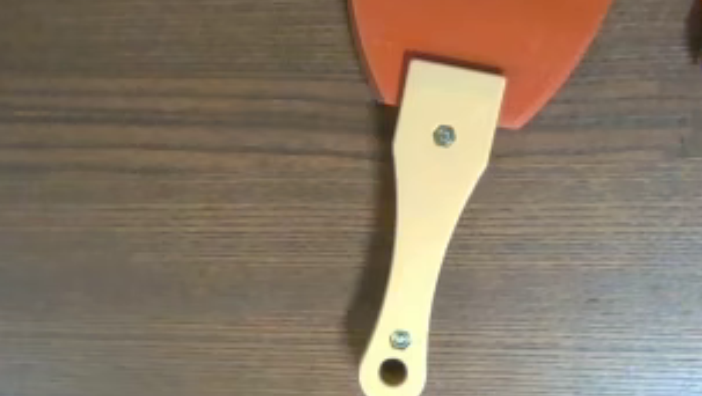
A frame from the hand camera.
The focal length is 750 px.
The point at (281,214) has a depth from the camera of 11.4 inches.
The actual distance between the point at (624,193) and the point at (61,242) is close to 8.6 inches.
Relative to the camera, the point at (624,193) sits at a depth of 10.9 inches.
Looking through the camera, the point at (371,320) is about 11.5 inches away.
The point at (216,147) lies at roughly 11.4 inches from the camera.
